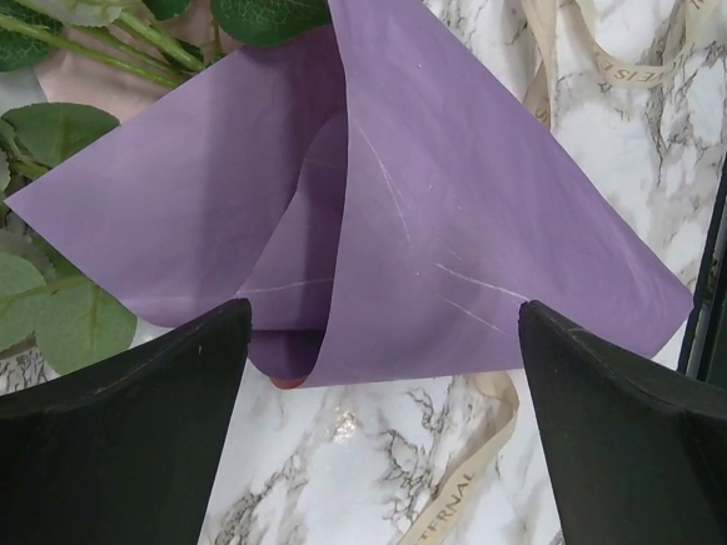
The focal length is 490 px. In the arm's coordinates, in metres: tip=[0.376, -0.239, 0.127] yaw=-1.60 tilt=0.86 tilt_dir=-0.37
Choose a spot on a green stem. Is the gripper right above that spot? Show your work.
Green stem: at (45, 38)
Where the gripper would land: (382, 312)
Gap right in the image ~ -0.103 m
Gap up in the image ~ 0.095 m
Image right, in the arm's axes = (cos(yaw), sin(yaw)) = (cos(-1.60), sin(-1.60)) = (-0.029, -1.000)
Image up, in the arm's axes = (-sin(yaw), cos(yaw)) = (1.000, -0.029)
Move = gap right * image right + gap up * image up = -0.103 * (-0.029, -1.000) + 0.095 * (1.000, -0.029) = (0.098, 0.100) m
Goal = tip + move = (0.376, -0.239) + (0.098, 0.100) = (0.474, -0.139) m
Distance to move = sqrt(0.098**2 + 0.100**2) = 0.140 m
Lined up (within 0.02 m)? 0.140 >= 0.02, so no
